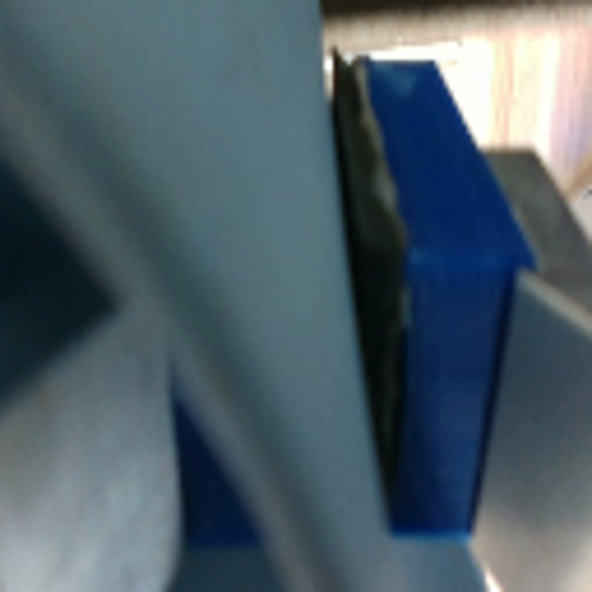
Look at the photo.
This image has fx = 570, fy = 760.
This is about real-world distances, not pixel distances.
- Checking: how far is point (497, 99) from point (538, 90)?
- 4.3 cm.
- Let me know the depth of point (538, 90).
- 60.6 cm.
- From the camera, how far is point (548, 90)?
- 60.6 cm.
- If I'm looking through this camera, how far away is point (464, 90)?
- 60.2 cm.
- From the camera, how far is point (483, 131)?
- 61.8 cm.
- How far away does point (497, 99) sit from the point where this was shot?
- 60.8 cm.
